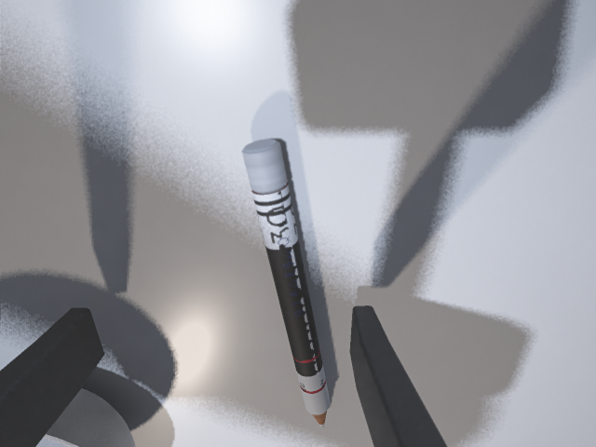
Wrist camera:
**What distance separates pixel <113, 379> from the marker at <288, 269>? Use a full sentence.**
Measured in 3D, the distance from pixel <113, 379> to the marker at <288, 269> is 0.104 metres.

**How far is the marker at <288, 269> from where the picture was taken? Use a full sentence.**
The estimated depth of the marker at <288, 269> from the camera is 0.115 metres.

**how far between pixel <437, 117> and pixel <336, 440>
Use a full sentence.**
Pixel <437, 117> and pixel <336, 440> sit about 0.161 metres from each other.

**Which of pixel <437, 117> and pixel <336, 440> is the camera farther from? Use a full sentence.**
Between pixel <437, 117> and pixel <336, 440>, the more distant from the lens is pixel <336, 440>.

**Distance between pixel <484, 69> and pixel <148, 177> please
Use a full sentence.**
The vector from pixel <484, 69> to pixel <148, 177> has a length of 0.104 metres.

